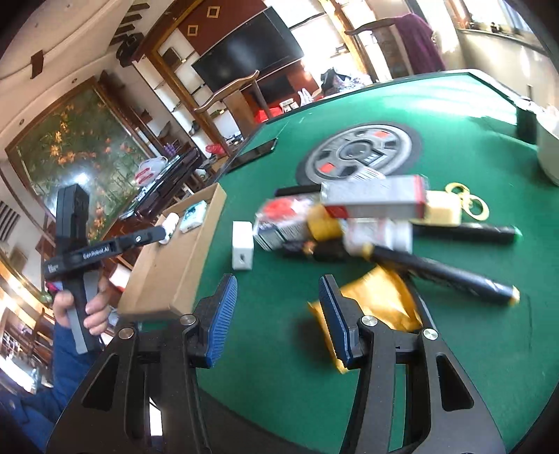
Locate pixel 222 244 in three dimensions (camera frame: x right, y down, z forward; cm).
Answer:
(-8.9, 2.6, 34.6)

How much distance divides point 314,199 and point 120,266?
275.4 centimetres

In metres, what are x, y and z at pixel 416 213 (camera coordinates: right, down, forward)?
(0.109, -0.012, 0.143)

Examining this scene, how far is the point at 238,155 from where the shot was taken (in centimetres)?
65.9

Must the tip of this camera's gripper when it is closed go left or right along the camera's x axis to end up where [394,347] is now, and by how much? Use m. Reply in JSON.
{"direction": "right", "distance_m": 0.041}

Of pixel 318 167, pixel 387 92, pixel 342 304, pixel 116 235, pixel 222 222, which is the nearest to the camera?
pixel 342 304

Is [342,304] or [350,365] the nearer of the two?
[350,365]

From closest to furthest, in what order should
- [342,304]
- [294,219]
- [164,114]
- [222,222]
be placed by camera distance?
[342,304] → [294,219] → [222,222] → [164,114]

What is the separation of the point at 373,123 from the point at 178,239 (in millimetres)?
471

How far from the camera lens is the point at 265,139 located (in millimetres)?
634

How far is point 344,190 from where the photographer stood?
17.7 cm

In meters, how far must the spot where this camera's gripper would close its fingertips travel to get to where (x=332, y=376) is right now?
0.09

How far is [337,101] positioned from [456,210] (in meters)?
0.59

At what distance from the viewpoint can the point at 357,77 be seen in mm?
1420

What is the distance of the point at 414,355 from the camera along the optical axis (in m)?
0.06

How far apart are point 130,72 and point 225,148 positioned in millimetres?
2164

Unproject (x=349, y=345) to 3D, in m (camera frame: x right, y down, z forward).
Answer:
(0.027, 0.042, 0.067)

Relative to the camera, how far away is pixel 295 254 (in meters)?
0.23

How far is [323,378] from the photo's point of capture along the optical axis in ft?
0.45

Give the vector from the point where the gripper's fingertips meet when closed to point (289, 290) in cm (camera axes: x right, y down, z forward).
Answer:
(1.2, 2.7, 8.7)

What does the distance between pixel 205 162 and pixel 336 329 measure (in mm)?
2119

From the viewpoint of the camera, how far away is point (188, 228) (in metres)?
0.42

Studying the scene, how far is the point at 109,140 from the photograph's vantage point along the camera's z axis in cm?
230.6

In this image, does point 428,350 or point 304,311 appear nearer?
point 428,350

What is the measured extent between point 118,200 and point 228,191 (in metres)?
2.92

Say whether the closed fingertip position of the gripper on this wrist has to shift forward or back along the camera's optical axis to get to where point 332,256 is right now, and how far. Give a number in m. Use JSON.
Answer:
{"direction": "forward", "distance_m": 0.075}

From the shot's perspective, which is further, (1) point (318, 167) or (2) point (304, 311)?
(1) point (318, 167)
